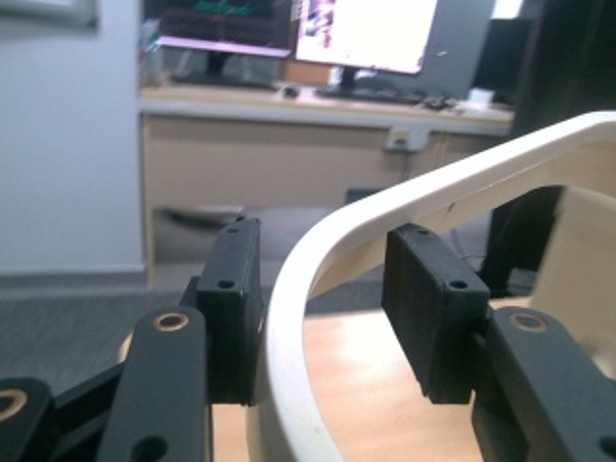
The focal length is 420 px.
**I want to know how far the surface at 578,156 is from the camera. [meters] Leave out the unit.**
0.157

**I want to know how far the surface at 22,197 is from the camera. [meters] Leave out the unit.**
1.309

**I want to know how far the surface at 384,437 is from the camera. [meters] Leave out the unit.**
0.436

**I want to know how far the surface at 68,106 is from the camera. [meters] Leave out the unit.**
1.236

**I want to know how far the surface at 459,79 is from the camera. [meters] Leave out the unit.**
2.926

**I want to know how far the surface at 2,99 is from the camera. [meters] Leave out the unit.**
1.170

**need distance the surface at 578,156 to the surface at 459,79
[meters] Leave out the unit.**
3.092

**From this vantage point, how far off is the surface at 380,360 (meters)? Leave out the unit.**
0.541

